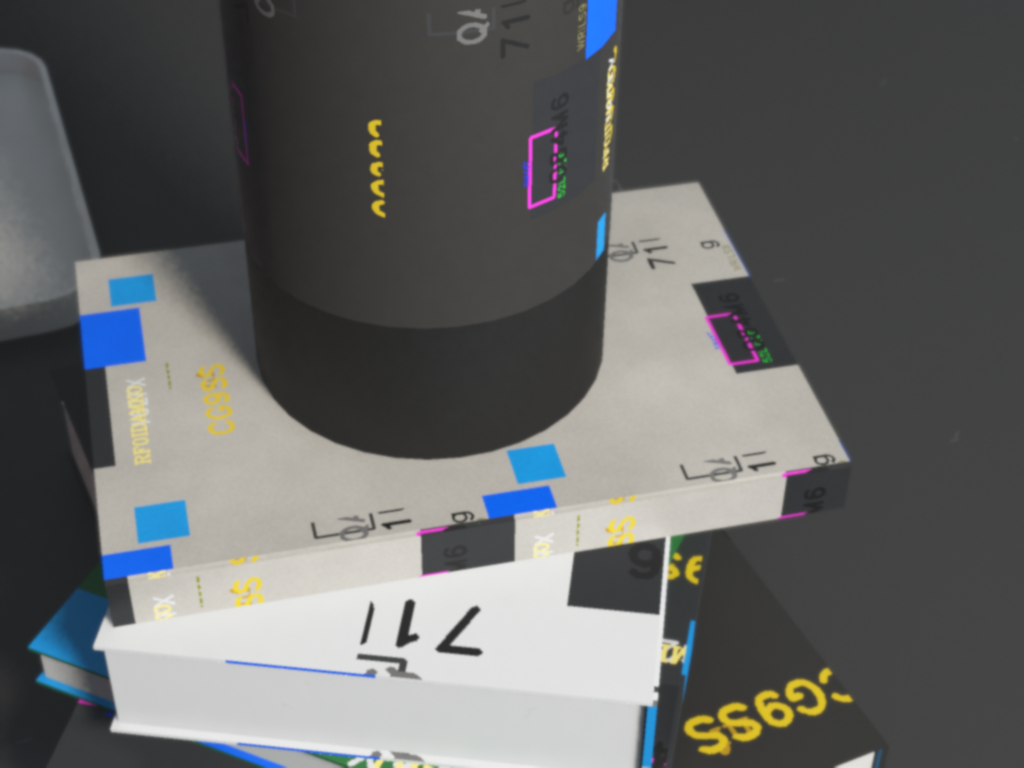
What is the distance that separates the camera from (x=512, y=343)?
41.6 cm

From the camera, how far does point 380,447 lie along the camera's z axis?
0.432 metres

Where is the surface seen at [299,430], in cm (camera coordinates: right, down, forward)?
(-5.1, 1.1, 44.0)

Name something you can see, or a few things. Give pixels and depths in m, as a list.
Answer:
- book (353, 518): 0.418 m

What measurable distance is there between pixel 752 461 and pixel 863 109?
34.9cm

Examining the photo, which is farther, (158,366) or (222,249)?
(222,249)

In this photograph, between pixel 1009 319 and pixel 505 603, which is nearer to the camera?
pixel 505 603

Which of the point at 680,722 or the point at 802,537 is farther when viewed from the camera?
the point at 802,537

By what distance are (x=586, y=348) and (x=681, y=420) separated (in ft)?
0.096

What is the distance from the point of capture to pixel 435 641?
0.409 meters

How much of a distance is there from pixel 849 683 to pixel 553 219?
0.620 ft

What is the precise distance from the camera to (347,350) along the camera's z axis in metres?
0.415

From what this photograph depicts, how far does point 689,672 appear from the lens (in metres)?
0.475

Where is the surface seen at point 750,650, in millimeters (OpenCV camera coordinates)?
(63, 70, 481)

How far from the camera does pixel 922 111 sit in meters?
0.745

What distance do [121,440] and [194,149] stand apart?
0.993 ft

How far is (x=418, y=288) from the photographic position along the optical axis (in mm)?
399

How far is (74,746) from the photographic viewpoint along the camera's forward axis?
0.440 metres
